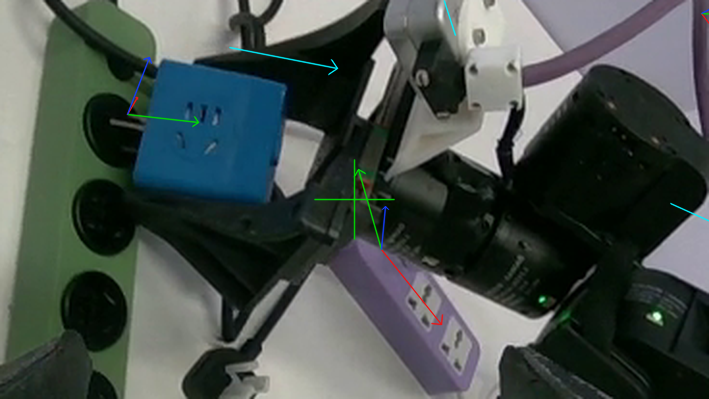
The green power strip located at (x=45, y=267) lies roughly 220 millimetres from the fingertips.
